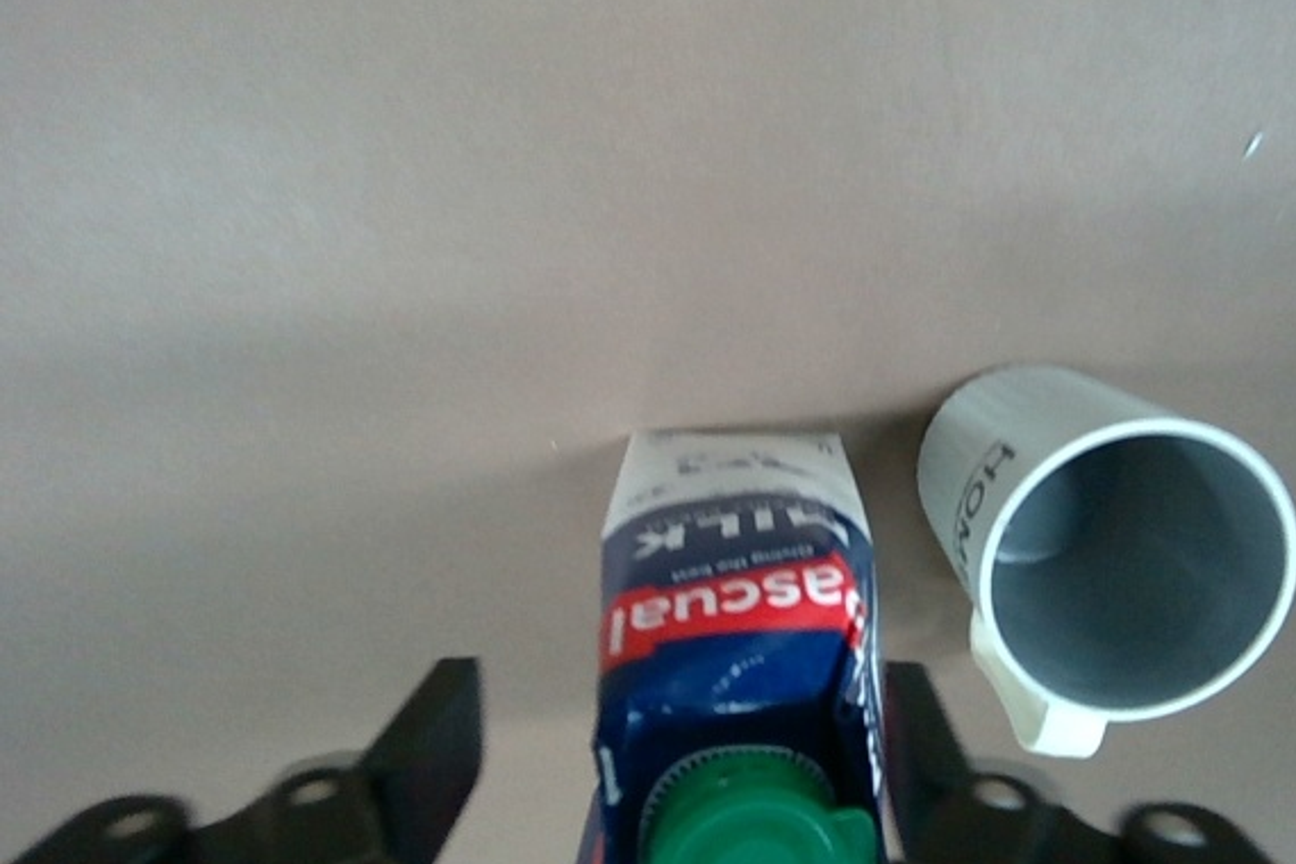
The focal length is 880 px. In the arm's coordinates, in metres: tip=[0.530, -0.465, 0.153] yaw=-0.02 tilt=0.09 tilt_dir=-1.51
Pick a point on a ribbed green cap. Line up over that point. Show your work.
Ribbed green cap: at (751, 851)
Where the gripper would land: (679, 729)
Offset right in the image ≈ 0.012 m
Offset up in the image ≈ 0.005 m (as if seen from straight overhead; perspective puts the point's pixel below the landing spot)
Image right, in the arm's axes = (cos(yaw), sin(yaw)) = (cos(-0.02), sin(-0.02)) = (1.000, -0.020)
Image up, in the arm's axes = (-sin(yaw), cos(yaw)) = (0.020, 1.000)
Move = offset right × image right + offset up × image up = 0.012 × (1.000, -0.020) + 0.005 × (0.020, 1.000) = (0.012, 0.005) m
New position = tip + move = (0.530, -0.465) + (0.012, 0.005) = (0.542, -0.460) m
Distance to move = √(0.012² + 0.005²) = 0.013 m
Already lined up (within 0.02 m)? 0.013 < 0.02, so yes
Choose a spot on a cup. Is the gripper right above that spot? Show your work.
Cup: at (1119, 535)
Where the gripper would land: (679, 729)
Offset right in the image ≈ 0.142 m
Offset up in the image ≈ -0.012 m (as if seen from straight overhead; perspective puts the point's pixel above the landing spot)
Image right, in the arm's axes = (cos(yaw), sin(yaw)) = (cos(-0.02), sin(-0.02)) = (1.000, -0.020)
Image up, in the arm's axes = (-sin(yaw), cos(yaw)) = (0.020, 1.000)
Move = offset right × image right + offset up × image up = 0.142 × (1.000, -0.020) + (-0.012) × (0.020, 1.000) = (0.142, -0.015) m
New position = tip + move = (0.530, -0.465) + (0.142, -0.015) = (0.672, -0.480) m
Distance to move = √(0.142² + (-0.015)²) = 0.143 m
Lined up (within 0.02 m)? 0.143 ≥ 0.02, so no
